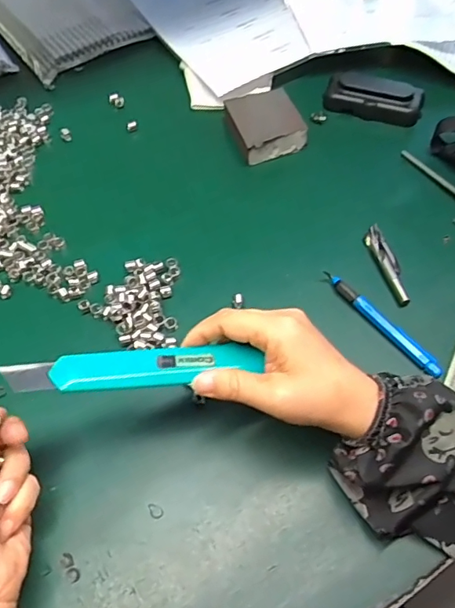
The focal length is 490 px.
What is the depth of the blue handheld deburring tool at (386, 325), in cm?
40.1
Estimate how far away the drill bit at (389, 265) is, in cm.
43.3
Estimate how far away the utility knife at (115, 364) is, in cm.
30.0
